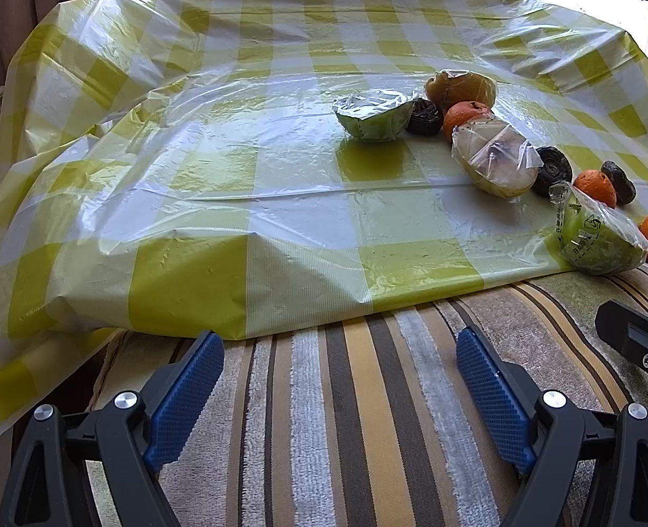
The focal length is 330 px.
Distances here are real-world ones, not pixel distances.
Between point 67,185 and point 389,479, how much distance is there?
0.257 metres

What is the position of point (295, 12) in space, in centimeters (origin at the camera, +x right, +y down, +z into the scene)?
(-5.8, -44.3, 45.0)

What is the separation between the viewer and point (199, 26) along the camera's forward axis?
42.0cm

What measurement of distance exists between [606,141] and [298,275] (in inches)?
16.33

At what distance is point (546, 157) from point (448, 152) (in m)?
0.078

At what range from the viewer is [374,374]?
11.9cm

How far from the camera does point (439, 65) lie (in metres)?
0.392

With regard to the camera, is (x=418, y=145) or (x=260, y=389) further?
(x=418, y=145)

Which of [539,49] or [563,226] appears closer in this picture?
[563,226]

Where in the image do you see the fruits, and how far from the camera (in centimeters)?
(496,156), 17.8 centimeters

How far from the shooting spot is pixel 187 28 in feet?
1.352

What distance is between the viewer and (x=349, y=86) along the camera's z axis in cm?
31.9

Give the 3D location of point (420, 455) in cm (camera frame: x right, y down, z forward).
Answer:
(3.1, 6.4, 9.1)

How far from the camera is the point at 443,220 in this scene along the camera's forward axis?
179 mm

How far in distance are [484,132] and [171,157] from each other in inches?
9.11

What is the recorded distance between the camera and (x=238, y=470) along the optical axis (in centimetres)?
9.2

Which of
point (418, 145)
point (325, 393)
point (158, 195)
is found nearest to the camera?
point (325, 393)

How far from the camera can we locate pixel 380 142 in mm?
230
